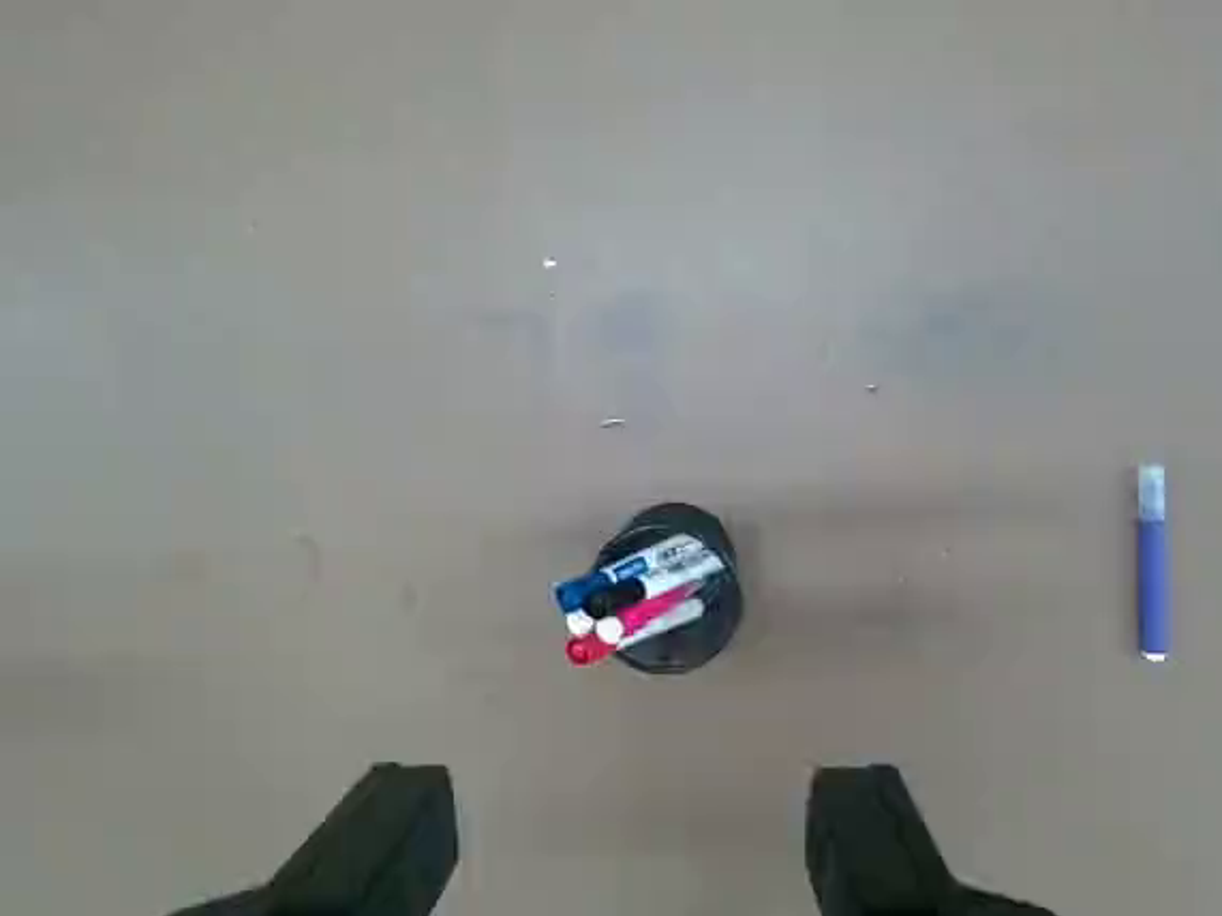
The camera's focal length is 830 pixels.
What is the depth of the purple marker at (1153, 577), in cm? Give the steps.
Actual span ≈ 13.2 cm
Edge pixels: (1153, 465), (1153, 660)
Span in pixels = 660 - 465 = 195 px
Distance = focal length · actual span / span in pixels = 830 · 13.2 / 195 = 56.2 cm
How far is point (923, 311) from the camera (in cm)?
53.2
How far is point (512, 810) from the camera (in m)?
0.609
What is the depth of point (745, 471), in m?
0.556
